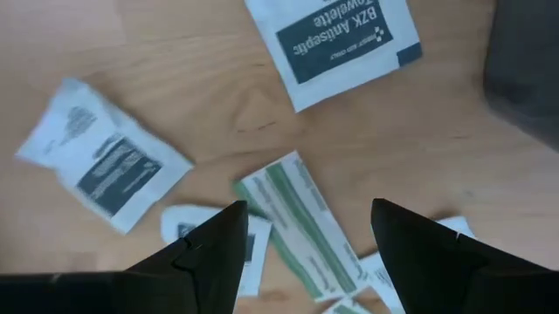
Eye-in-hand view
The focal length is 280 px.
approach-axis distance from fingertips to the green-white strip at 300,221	1.8cm
